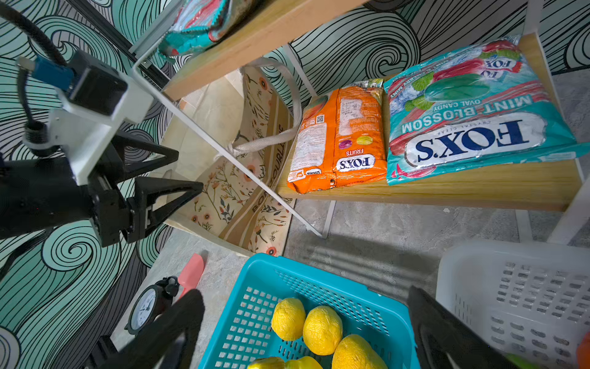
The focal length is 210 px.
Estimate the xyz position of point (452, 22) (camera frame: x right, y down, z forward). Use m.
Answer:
(0.267, -0.266, 0.371)

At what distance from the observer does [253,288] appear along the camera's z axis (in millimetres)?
335

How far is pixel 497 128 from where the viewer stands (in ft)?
0.545

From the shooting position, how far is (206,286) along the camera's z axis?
506 millimetres

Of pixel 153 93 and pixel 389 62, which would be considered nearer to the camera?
pixel 153 93

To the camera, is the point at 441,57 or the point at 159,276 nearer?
the point at 441,57

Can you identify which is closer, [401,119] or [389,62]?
[401,119]

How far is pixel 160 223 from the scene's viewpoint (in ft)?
0.774

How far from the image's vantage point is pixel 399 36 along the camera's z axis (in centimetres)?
41.7

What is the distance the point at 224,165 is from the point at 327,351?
1.017 ft

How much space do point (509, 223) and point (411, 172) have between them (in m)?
0.203

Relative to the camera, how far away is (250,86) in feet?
1.365

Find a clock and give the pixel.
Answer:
(145, 308)

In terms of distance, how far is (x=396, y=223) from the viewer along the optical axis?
1.164 ft

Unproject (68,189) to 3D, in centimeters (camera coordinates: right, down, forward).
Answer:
(-19.8, 0.6, 17.5)

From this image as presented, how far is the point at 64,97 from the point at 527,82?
358 mm

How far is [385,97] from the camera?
273 mm

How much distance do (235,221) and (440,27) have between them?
51.1cm
